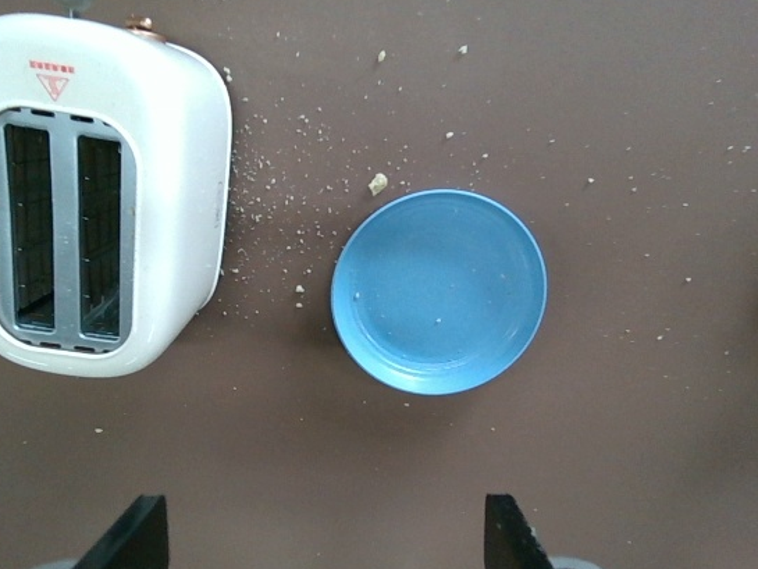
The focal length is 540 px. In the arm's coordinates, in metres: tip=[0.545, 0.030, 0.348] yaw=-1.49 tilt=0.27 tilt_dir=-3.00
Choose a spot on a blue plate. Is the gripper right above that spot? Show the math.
Blue plate: pixel (438, 278)
Going straight down, the gripper lands at: (343, 235)
Error right in the image ≈ 0.088 m
Error up in the image ≈ -0.042 m
Image right, in the arm's axes = (cos(yaw), sin(yaw)) = (cos(-1.49), sin(-1.49)) = (0.081, -0.997)
Image up, in the arm's axes = (-sin(yaw), cos(yaw)) = (0.997, 0.081)
Move = error right × image right + error up × image up = 0.088 × (0.081, -0.997) + (-0.042) × (0.997, 0.081) = (-0.035, -0.091) m
New position = tip + move = (0.545, 0.030) + (-0.035, -0.091) = (0.510, -0.061) m
Distance to move = √((-0.035)² + (-0.091)²) = 0.097 m
Lined up (within 0.02 m)? 0.097 ≥ 0.02, so no
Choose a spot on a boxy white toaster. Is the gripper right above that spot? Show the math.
Boxy white toaster: pixel (93, 125)
Going straight down, the gripper lands at: (343, 235)
Error right in the image ≈ -0.138 m
Error up in the image ≈ 0.105 m
Image right, in the arm's axes = (cos(yaw), sin(yaw)) = (cos(-1.49), sin(-1.49)) = (0.081, -0.997)
Image up, in the arm's axes = (-sin(yaw), cos(yaw)) = (0.997, 0.081)
Move = error right × image right + error up × image up = -0.138 × (0.081, -0.997) + 0.105 × (0.997, 0.081) = (0.094, 0.146) m
New position = tip + move = (0.545, 0.030) + (0.094, 0.146) = (0.639, 0.176) m
Distance to move = √(0.094² + 0.146²) = 0.174 m
Lined up (within 0.02 m)? 0.174 ≥ 0.02, so no
